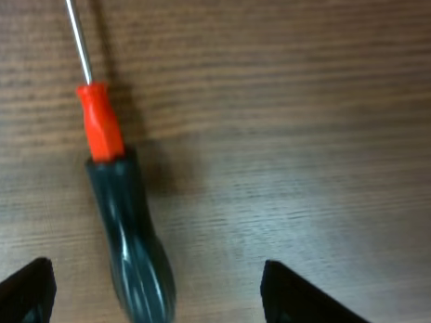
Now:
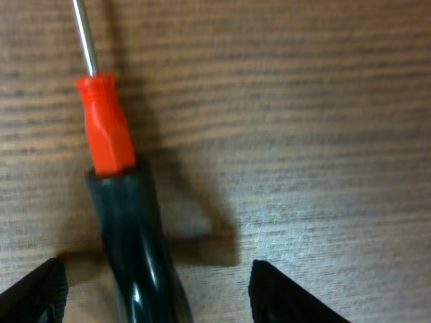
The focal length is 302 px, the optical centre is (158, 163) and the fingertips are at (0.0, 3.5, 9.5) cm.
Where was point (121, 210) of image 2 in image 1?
[113, 190]
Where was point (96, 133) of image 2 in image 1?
[92, 129]
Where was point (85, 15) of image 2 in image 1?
[83, 35]
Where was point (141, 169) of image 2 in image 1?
[129, 157]
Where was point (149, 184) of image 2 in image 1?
[136, 169]
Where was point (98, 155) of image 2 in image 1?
[95, 147]
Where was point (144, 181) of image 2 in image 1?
[132, 167]
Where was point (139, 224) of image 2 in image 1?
[128, 201]
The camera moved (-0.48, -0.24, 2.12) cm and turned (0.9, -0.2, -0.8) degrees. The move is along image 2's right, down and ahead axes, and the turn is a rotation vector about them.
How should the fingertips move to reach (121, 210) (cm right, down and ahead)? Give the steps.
Match in image 1: (113, 190)
Lens distortion: small
With the camera's turn undone = (113, 190) rotated by (-0.9, 0.2, 0.8) degrees = (114, 194)
Parallax in y = 194 - 210 = -16 px
Pixels from centre = 194 - 163 = 31 px
Depth = (focal length × move down - pixels from centre × move ahead) / parallax = (302 × (-0.24) - 31 × 2.12) / (-16) = (-72.48 - 65.72) / (-16) = -138.2 / (-16) = 8.6 cm
Right of the camera = (x - centre x) × depth / focal length = (121 - 158) × 8.6 / 302 = -1.1 cm
Down from the camera = (y - centre y) × depth / focal length = (210 - 163) × 8.6 / 302 = 1.3 cm
Offset = (right, down, depth) - fingertips = (-1.1, 1.3, 8.6) - (0.0, 3.5, 9.5) = (-1.1, -2.2, -0.9) cm
Between the fingers? no
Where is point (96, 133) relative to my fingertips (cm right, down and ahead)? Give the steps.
Match in image 1: (92, 129)
Lens distortion: small
With the camera's turn undone = (92, 129) rotated by (-0.9, 0.2, 0.8) degrees = (94, 133)
Parallax in x = 94 - 96 = -2 px, too small to triangulate
Estimated depth ≈ 7.5 cm
Right of the camera = (x - centre x) × depth / focal length = (96 - 158) × 7.5 / 302 = -1.5 cm
Down from the camera = (y - centre y) × depth / focal length = (133 - 163) × 7.5 / 302 = -0.7 cm
Offset = (right, down, depth) - fingertips = (-1.5, -0.7, 7.5) - (0.0, 3.5, 9.5) = (-1.5, -4.2, -2.0) cm
Between the fingers? no
